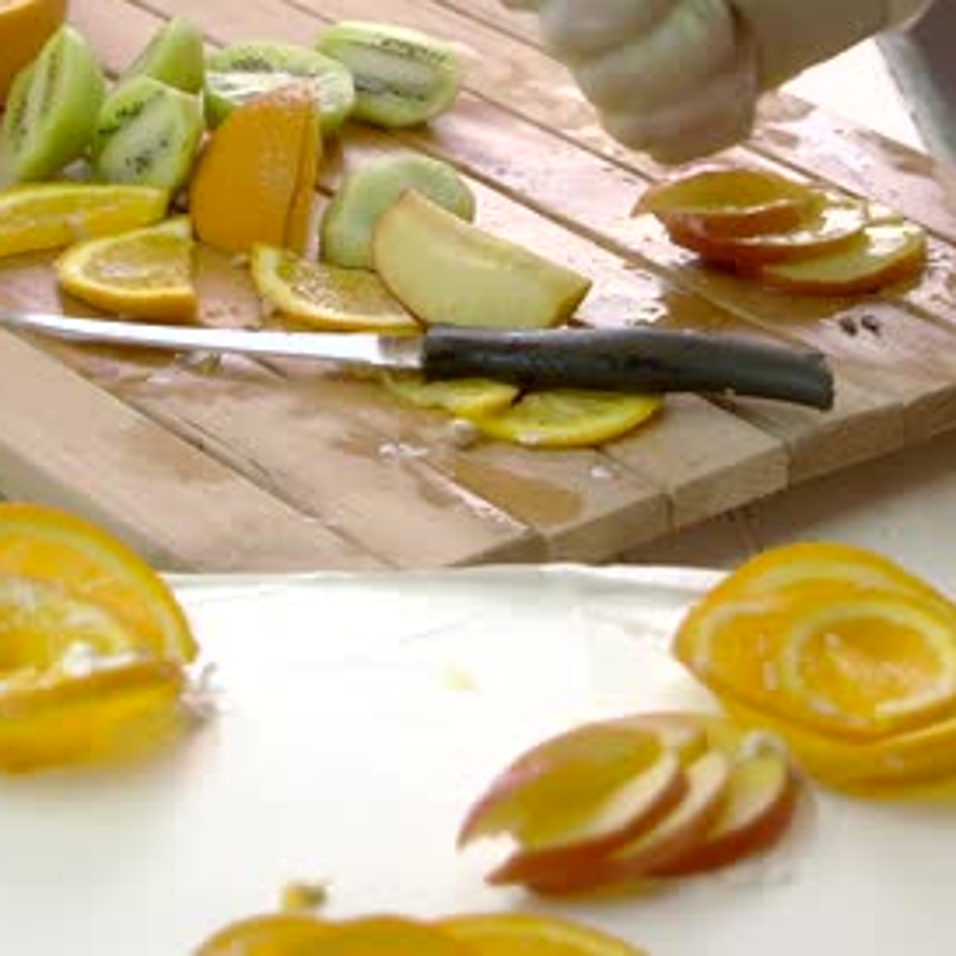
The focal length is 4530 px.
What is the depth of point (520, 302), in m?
1.24
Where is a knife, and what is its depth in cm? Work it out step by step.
Pixel: (506, 355)
Opposite edges: (1, 320), (828, 376)
Apparent size = √((828 − 1)² + (376 − 320)²) = 829 px
Physical size ≈ 22.0 cm
Depth = focal length × physical size / apparent size = 4530 × 22.0 / 829 = 120.2 cm
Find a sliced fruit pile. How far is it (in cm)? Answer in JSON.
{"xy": [852, 667], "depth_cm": 94.7}
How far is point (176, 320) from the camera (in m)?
1.25
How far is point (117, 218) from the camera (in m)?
1.29
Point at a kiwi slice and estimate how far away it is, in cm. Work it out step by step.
Pixel: (379, 197)
Opposite edges: (323, 236), (453, 169)
Apparent size = √((453 − 323)² + (236 − 169)²) = 146 px
Physical size ≈ 4.2 cm
Depth = focal length × physical size / apparent size = 4530 × 4.2 / 146 = 130.3 cm
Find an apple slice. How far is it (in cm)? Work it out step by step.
Pixel: (579, 796)
Opposite edges: (460, 838), (677, 758)
Apparent size = √((677 − 460)² + (838 − 758)²) = 231 px
Physical size ≈ 4.6 cm
Depth = focal length × physical size / apparent size = 4530 × 4.6 / 231 = 90.2 cm
